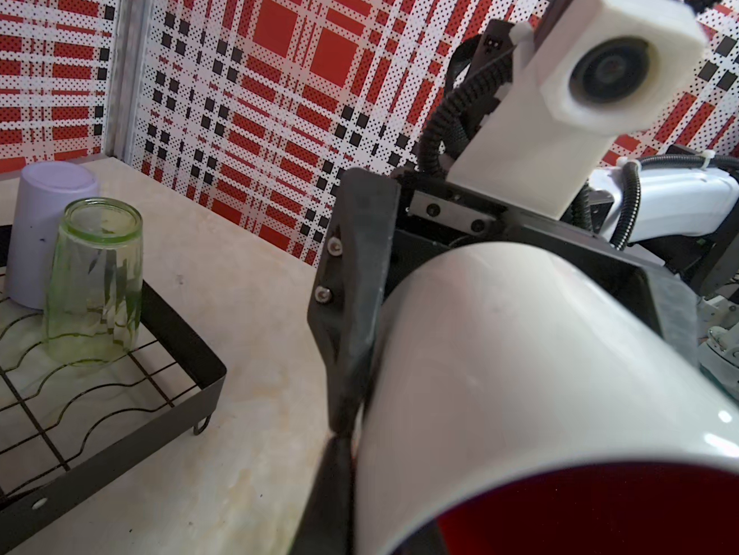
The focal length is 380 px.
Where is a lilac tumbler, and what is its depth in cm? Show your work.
Pixel: (57, 183)
Edges: (6, 293), (70, 163)
Span in the image = √((70 − 6)² + (293 − 163)²) = 145 px
True span ≈ 14.7 cm
Depth = focal length × true span ÷ span in the image = 380 × 14.7 ÷ 145 = 38.5 cm
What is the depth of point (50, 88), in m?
0.631
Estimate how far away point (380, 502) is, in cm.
7.2
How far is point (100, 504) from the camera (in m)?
0.309
